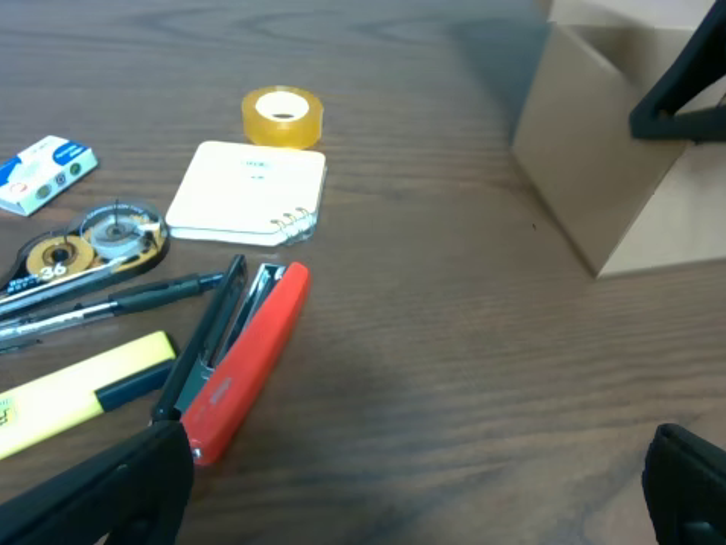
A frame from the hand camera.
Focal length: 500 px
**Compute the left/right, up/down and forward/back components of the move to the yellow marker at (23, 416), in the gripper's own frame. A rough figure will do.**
Left: 15 cm, then down: 6 cm, then forward: 8 cm.

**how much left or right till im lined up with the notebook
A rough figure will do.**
Left: 10 cm.

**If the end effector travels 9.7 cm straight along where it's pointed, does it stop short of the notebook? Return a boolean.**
True

